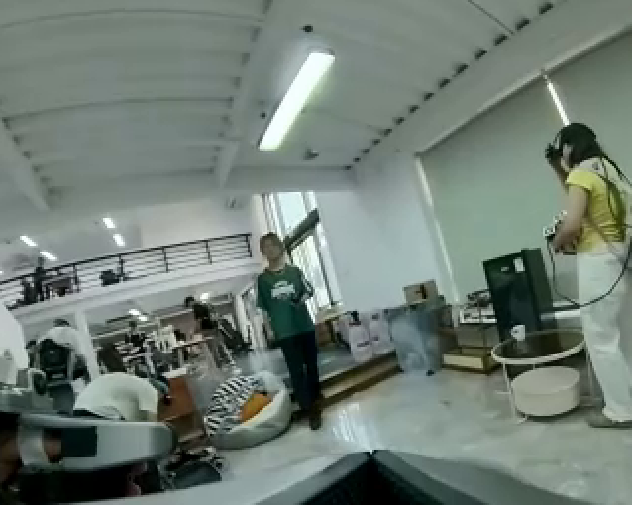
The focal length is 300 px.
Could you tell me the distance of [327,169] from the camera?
14.540 feet

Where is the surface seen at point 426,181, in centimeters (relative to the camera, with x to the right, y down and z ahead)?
(135.3, -92.8, 361.2)

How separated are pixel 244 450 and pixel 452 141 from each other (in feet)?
12.730

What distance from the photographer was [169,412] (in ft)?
9.060

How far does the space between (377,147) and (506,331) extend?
9.684ft

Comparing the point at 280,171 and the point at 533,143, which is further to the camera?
the point at 280,171

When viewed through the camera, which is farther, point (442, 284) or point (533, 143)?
point (442, 284)

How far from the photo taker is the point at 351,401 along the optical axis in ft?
9.000

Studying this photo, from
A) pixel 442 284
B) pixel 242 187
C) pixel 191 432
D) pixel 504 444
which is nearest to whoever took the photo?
pixel 504 444

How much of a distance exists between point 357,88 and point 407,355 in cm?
284.8

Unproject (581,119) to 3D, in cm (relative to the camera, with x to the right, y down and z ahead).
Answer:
(219.7, -127.6, 195.4)

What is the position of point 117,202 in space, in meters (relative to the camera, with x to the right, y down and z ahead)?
(-2.277, -0.622, 3.310)

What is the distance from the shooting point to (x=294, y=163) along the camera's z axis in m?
4.115

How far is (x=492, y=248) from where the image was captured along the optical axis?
9.382 ft

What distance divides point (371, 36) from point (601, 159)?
1910 millimetres

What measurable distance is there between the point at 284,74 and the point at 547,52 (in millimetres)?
2276

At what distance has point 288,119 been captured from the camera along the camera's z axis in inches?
99.84

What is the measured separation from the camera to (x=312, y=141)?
12.031ft

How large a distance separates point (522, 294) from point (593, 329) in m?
0.886

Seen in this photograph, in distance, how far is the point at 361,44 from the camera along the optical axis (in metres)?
2.269

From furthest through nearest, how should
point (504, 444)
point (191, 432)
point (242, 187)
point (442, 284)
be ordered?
point (242, 187), point (442, 284), point (191, 432), point (504, 444)

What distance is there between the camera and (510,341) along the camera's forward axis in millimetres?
1761

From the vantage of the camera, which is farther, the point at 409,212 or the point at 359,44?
the point at 409,212
